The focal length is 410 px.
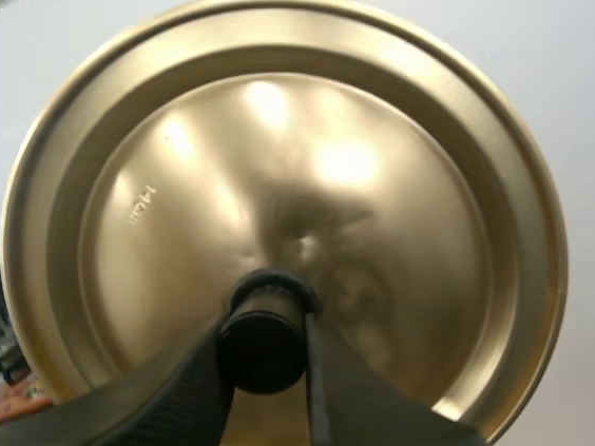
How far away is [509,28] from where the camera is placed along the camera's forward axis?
0.373 metres

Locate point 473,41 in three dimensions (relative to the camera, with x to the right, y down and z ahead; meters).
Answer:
(0.166, -0.172, 0.380)

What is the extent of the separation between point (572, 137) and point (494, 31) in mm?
127

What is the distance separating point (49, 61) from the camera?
453mm

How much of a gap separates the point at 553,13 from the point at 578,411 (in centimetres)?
44.8

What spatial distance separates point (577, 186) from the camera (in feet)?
1.293

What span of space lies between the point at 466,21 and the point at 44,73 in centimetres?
44.3

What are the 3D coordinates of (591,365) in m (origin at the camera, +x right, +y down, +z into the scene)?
(0.340, 0.165, 0.455)

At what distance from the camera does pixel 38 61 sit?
1.494ft

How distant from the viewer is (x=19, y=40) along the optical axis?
0.452 metres

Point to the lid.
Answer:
(286, 165)

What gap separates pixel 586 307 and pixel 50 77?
2.104 feet

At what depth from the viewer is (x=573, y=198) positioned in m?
0.400

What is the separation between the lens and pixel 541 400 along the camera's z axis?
0.480 metres

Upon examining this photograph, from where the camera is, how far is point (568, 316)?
443mm
